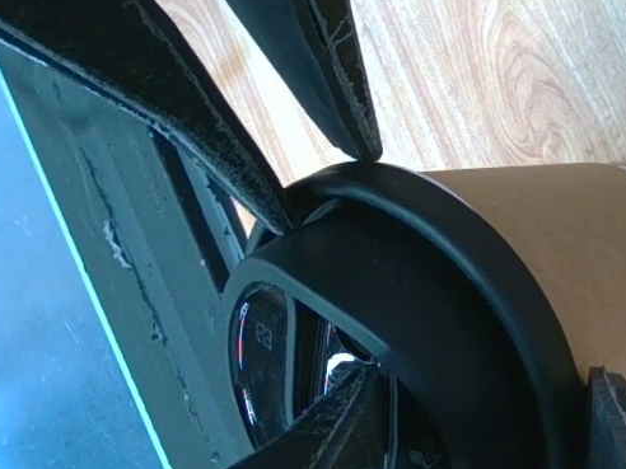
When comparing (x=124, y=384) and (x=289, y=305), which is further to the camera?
(x=124, y=384)

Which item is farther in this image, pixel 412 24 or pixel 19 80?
pixel 19 80

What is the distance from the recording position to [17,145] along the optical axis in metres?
0.531

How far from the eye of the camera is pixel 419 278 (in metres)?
0.136

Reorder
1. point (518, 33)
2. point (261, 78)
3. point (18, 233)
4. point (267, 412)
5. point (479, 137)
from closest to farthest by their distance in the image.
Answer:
1. point (267, 412)
2. point (518, 33)
3. point (479, 137)
4. point (261, 78)
5. point (18, 233)

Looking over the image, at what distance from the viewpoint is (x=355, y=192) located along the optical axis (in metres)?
0.149

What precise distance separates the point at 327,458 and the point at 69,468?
563 mm

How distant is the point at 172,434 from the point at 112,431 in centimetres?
8.3

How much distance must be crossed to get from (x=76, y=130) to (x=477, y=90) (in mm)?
276

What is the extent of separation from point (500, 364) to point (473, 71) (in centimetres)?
13.7

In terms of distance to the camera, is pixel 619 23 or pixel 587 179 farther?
pixel 619 23

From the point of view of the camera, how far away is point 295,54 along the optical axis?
0.461ft

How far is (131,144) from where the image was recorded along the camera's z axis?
1.396 ft

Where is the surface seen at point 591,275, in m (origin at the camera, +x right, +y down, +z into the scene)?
(0.052, 0.007, 0.147)

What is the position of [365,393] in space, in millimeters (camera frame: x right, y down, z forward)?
(9, 25, 128)

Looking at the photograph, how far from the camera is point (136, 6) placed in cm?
11.1

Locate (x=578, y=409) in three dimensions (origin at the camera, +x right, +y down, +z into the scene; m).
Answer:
(0.044, 0.029, 0.131)

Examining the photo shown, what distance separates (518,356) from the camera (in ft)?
0.432

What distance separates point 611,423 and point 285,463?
4.5 centimetres

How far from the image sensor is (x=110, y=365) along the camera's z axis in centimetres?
50.8

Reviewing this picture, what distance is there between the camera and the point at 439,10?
25.2cm

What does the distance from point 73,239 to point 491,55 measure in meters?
0.323

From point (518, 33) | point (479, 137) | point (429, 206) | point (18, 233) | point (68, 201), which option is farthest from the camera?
point (18, 233)
